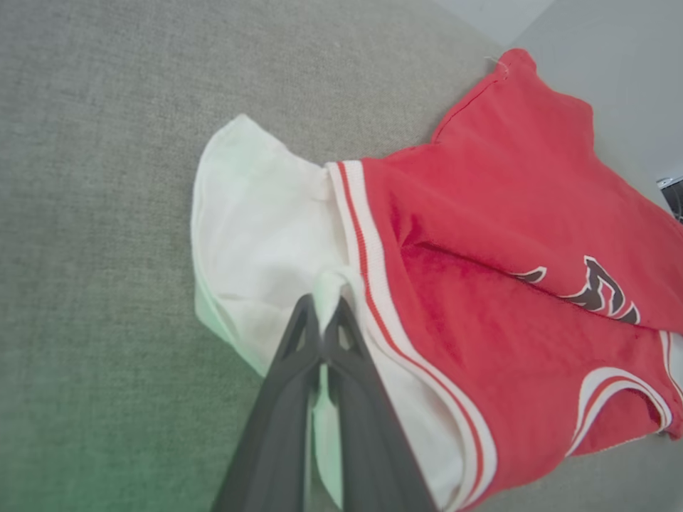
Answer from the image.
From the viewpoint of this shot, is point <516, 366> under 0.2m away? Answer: yes
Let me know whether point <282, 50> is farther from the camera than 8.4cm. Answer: yes
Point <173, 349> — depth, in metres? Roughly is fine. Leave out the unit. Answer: 0.10
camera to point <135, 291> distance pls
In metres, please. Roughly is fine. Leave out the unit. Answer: 0.10
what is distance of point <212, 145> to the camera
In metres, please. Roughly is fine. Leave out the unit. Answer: 0.12
